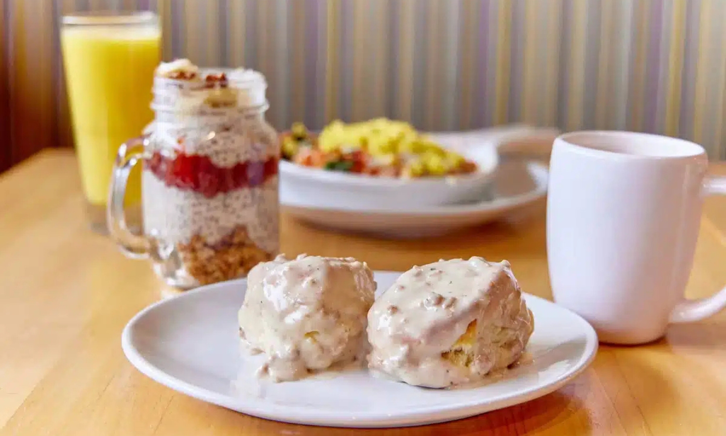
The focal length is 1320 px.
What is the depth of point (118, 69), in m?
0.978
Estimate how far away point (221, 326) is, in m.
0.734
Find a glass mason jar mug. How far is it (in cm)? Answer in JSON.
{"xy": [203, 178], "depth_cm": 80.6}
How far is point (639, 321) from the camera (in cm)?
73.6
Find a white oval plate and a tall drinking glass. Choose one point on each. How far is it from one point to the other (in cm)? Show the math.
White oval plate: at (350, 395), depth ≈ 65.0 cm
Tall drinking glass: at (108, 97), depth ≈ 98.3 cm
Gap across the image ≈ 25.6 cm
Depth gap = 98.3 - 65.0 = 33.3 cm
Distance = sqrt(gap across the image^2 + depth gap^2) = sqrt(25.6^2 + 33.3^2) = 42.0 cm
